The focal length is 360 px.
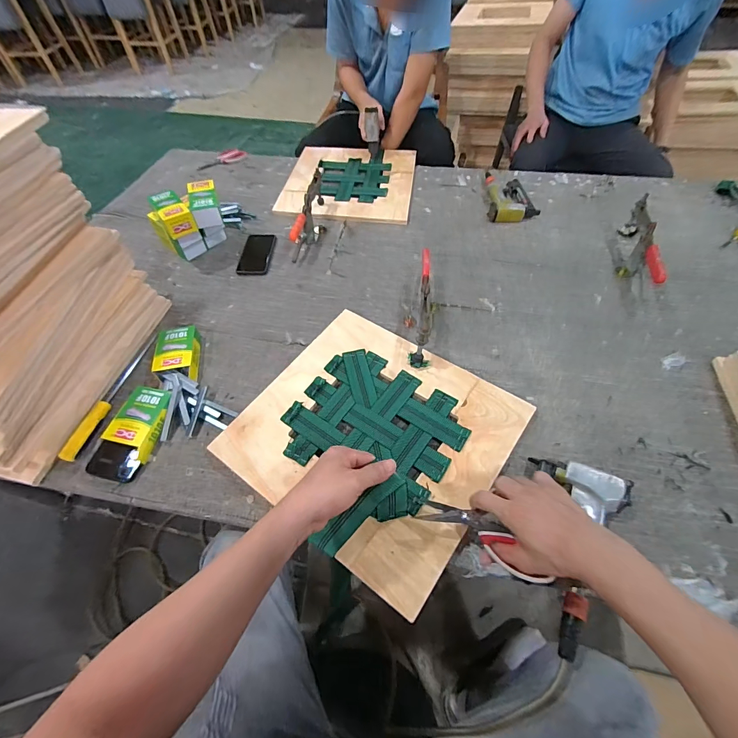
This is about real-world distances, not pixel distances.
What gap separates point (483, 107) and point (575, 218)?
1.075 m

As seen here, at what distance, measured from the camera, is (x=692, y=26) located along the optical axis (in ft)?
3.622

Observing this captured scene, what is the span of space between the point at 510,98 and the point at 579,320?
1418 millimetres

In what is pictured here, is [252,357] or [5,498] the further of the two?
[5,498]

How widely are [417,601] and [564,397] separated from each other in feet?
1.448

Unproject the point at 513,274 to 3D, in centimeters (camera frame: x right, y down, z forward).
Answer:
(35.8, -23.6, 88.3)

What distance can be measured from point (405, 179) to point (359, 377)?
776 mm

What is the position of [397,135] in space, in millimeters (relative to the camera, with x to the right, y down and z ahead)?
(100, -820, 1250)

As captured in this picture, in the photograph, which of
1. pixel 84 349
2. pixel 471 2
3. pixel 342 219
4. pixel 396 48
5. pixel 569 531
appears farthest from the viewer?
pixel 471 2

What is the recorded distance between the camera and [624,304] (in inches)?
32.29

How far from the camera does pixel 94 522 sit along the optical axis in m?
1.087

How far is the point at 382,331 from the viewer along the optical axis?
757mm

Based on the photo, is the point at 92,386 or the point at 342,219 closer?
the point at 92,386

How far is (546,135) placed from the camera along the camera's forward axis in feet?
4.090

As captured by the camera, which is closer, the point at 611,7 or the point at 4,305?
the point at 4,305

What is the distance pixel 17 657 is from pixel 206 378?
96.6 centimetres

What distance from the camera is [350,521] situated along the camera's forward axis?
0.478m

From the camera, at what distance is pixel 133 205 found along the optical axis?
1114 mm

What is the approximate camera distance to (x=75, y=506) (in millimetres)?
1058

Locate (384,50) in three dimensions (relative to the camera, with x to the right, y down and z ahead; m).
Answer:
(0.049, -1.046, 1.166)

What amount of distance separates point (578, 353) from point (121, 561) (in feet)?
4.259

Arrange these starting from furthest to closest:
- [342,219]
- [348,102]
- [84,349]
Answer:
1. [348,102]
2. [342,219]
3. [84,349]

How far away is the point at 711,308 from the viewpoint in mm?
799
